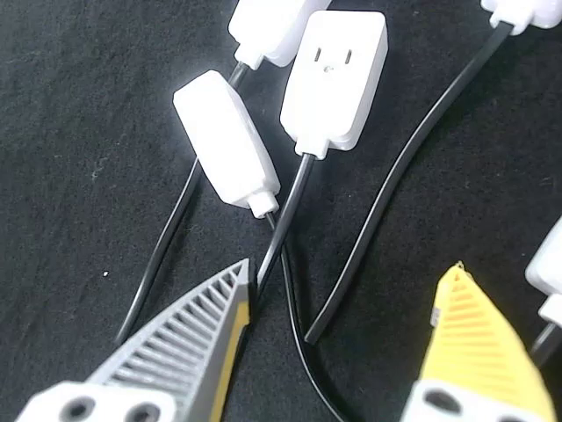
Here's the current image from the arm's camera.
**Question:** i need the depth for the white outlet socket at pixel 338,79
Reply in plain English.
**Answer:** The white outlet socket at pixel 338,79 appears at a camera distance of 5.8 inches.

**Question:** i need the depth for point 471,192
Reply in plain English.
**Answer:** Point 471,192 appears at a camera distance of 5.5 inches.

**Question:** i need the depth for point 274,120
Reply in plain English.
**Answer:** Point 274,120 appears at a camera distance of 6.8 inches.

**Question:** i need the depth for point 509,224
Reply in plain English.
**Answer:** Point 509,224 appears at a camera distance of 5.3 inches.

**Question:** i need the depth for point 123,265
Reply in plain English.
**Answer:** Point 123,265 appears at a camera distance of 7.3 inches.

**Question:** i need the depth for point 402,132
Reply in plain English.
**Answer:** Point 402,132 appears at a camera distance of 6.1 inches.

